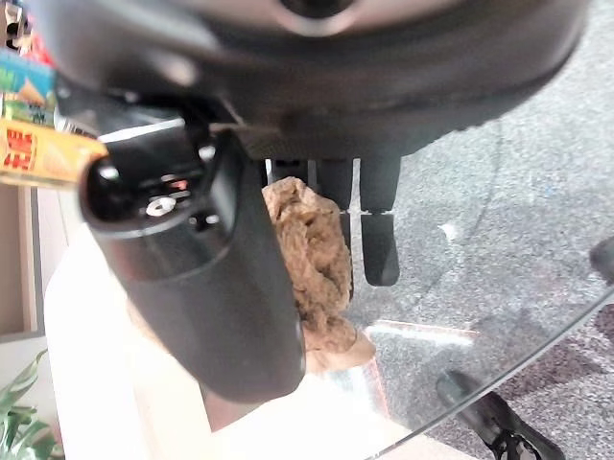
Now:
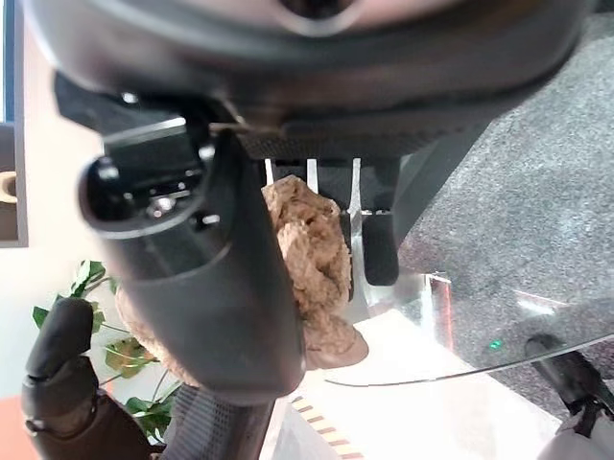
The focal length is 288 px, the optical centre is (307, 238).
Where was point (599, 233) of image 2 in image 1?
[470, 264]
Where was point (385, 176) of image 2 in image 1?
on the gripper
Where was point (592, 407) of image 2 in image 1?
[511, 442]
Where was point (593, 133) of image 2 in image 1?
[445, 178]
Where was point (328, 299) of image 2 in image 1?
moved
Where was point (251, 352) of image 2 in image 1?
on the gripper
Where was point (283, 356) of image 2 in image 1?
on the gripper
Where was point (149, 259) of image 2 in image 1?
on the gripper
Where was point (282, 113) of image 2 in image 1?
on the gripper
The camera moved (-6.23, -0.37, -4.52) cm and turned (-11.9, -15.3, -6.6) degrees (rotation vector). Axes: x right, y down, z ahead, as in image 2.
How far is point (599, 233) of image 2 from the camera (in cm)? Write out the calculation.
Same point in image 1: (470, 264)
Lens distortion: small
Without the rotation = (470, 264) rotated by (11.9, 15.3, 6.6) degrees = (590, 231)
Shift in x = 590 - 599 = -9 px, too small to triangulate
Depth ~ 47.1 cm
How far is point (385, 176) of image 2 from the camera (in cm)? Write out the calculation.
Same point in image 1: it moves with the camera, so can't triangulate
Depth ~ 12.4 cm
